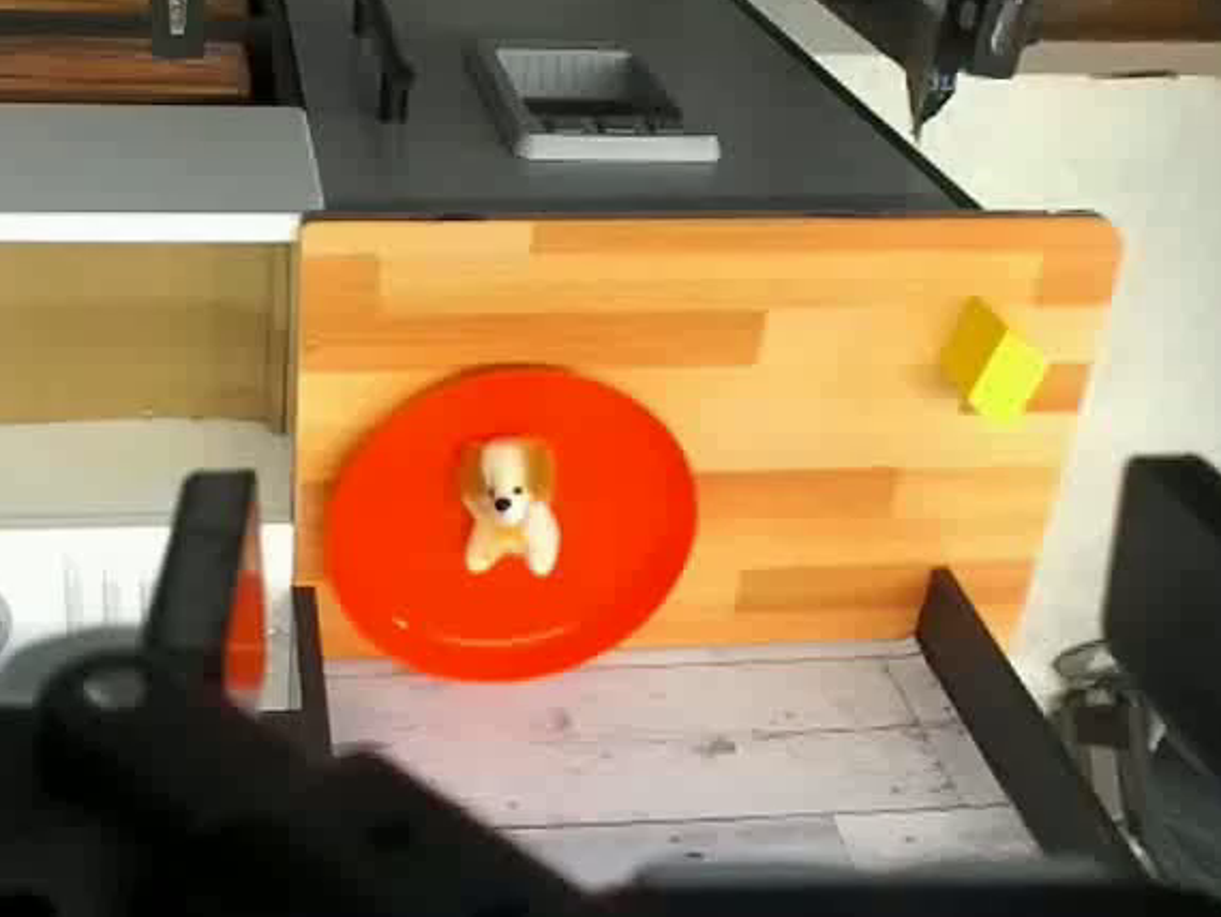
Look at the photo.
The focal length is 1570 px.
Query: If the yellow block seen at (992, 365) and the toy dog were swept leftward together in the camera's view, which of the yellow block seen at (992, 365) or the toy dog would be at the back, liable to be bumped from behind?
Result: The yellow block
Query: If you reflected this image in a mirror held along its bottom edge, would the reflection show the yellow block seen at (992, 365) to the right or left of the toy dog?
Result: Right
